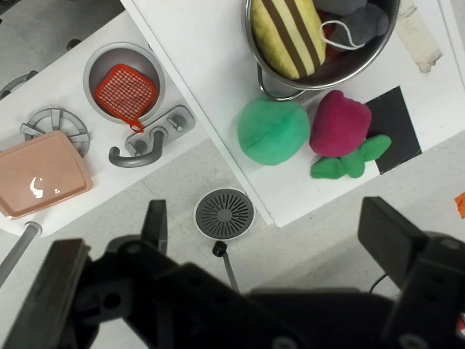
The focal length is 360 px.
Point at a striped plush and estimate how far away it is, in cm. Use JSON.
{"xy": [286, 23], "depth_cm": 28.7}
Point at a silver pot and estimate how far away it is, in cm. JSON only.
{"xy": [335, 71], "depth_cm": 32.0}
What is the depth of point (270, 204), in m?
0.42
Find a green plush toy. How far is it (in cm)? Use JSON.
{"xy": [331, 167], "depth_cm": 39.1}
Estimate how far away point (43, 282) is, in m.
0.10
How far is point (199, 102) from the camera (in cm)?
36.0
